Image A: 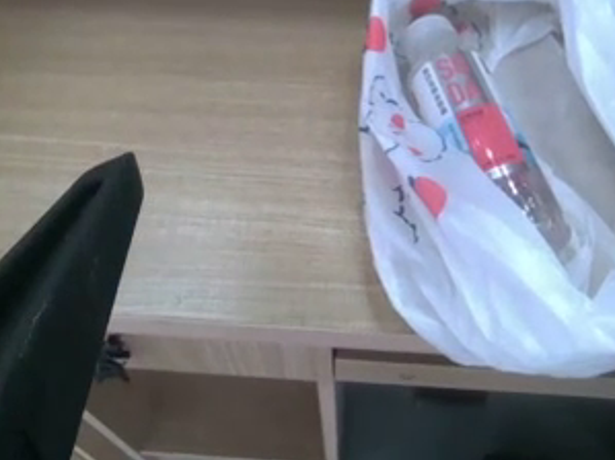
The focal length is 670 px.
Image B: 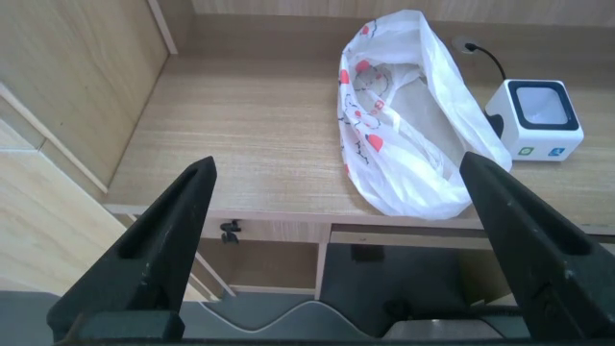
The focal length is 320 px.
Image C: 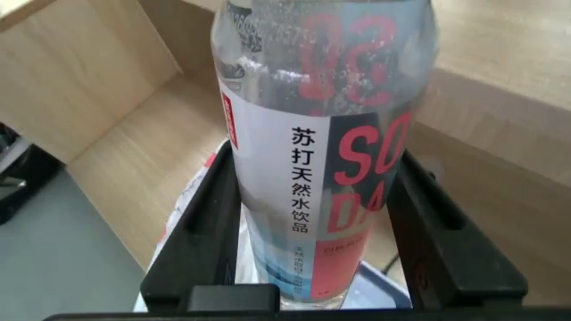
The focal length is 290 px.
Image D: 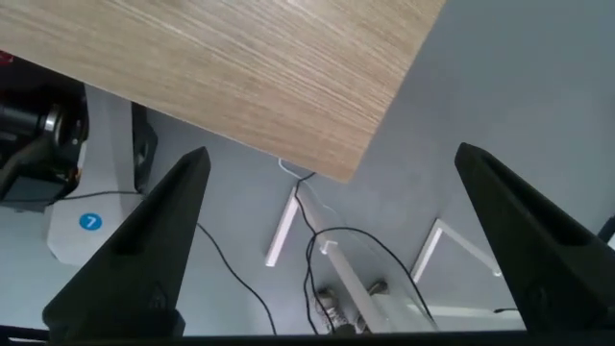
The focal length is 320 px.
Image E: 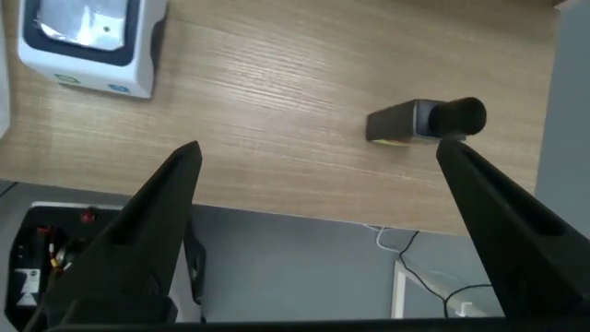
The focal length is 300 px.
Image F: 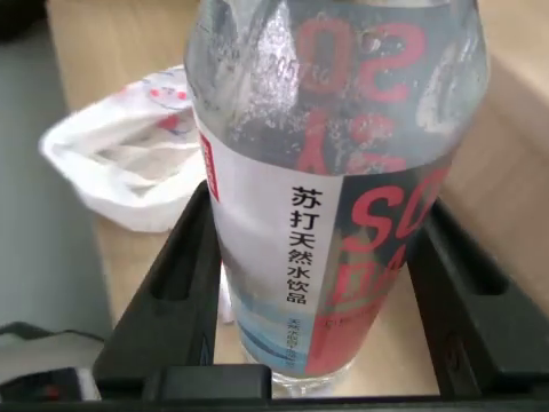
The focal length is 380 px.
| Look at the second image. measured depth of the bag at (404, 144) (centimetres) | 38 |
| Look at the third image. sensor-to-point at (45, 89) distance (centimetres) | 51 |
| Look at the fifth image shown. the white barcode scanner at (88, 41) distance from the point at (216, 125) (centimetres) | 13 |
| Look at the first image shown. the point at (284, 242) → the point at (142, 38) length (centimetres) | 21 |
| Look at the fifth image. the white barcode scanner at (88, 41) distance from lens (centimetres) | 25 |
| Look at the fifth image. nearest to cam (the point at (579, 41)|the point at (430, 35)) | point at (430, 35) |
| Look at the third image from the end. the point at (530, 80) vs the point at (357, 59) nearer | point at (357, 59) |
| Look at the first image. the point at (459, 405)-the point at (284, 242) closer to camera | point at (284, 242) |
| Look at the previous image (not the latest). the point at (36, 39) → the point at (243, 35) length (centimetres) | 18 |
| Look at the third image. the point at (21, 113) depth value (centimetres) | 51 |
